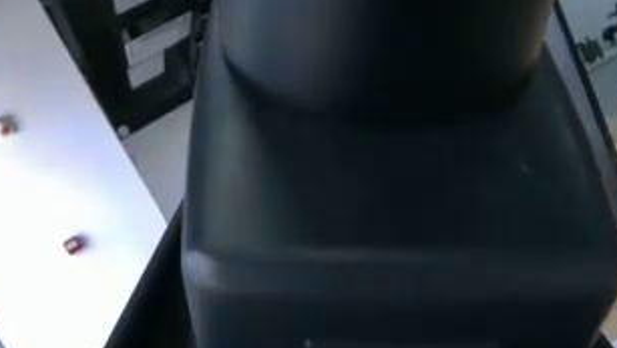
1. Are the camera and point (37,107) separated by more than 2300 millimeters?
Yep
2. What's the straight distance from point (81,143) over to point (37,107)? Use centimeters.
Around 27 centimeters
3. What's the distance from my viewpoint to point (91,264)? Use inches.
Around 126 inches
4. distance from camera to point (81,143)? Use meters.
Around 3.23 meters
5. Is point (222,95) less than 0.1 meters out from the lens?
Yep
